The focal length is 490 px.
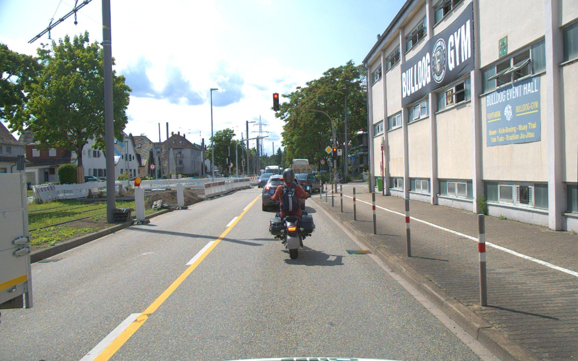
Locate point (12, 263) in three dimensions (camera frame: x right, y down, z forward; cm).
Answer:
(-226, 66, 391)

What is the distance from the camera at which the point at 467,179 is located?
1632 centimetres

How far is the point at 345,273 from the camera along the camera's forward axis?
795 cm

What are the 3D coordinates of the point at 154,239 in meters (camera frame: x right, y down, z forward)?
(-3.57, 1.52, 12.45)

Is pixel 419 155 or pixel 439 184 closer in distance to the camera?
pixel 439 184

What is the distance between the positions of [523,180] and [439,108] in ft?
22.8

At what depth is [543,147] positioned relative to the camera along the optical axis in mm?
11431

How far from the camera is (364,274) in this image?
25.0 ft

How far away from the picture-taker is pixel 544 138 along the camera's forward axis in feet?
37.3

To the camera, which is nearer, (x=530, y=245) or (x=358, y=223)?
(x=530, y=245)

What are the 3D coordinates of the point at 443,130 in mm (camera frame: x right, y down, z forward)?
(5656, -1690, 18383)

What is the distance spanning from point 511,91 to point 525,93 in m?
0.72

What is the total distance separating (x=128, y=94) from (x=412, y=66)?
23.1 meters

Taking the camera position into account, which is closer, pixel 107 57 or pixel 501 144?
pixel 501 144

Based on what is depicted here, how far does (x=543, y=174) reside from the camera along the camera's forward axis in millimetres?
11449

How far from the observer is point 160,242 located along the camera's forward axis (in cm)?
1179

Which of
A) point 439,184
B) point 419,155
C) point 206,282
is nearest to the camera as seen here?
point 206,282

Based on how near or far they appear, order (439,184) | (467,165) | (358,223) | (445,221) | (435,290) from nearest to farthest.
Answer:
(435,290), (445,221), (358,223), (467,165), (439,184)

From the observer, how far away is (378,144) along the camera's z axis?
30.4 m

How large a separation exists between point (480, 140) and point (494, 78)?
2.09 m

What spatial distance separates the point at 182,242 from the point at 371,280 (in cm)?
591

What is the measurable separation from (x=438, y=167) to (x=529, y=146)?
6.98 metres

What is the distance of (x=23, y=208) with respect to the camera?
417 cm
